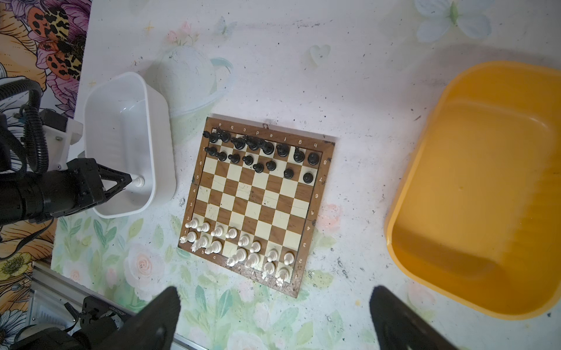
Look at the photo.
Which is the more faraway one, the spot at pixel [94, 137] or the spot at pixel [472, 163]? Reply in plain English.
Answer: From the camera's viewpoint, the farther of the spot at pixel [94, 137] and the spot at pixel [472, 163] is the spot at pixel [94, 137].
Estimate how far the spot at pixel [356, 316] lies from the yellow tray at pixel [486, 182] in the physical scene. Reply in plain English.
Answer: The Euclidean distance from the yellow tray at pixel [486, 182] to the spot at pixel [356, 316] measures 25.1 centimetres.
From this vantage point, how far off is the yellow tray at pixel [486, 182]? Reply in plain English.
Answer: From the look of it, the yellow tray at pixel [486, 182] is 26.1 centimetres from the camera.
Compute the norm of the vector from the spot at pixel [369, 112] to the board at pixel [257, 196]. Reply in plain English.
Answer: The Euclidean distance from the spot at pixel [369, 112] to the board at pixel [257, 196] measures 21.8 centimetres.
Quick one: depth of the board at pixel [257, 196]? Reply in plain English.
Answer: The camera sees the board at pixel [257, 196] at a depth of 33.6 centimetres.
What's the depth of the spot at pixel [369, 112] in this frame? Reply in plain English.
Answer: From the look of it, the spot at pixel [369, 112] is 30.6 centimetres from the camera.
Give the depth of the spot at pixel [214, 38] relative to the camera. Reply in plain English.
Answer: The spot at pixel [214, 38] sits 38.9 centimetres from the camera.
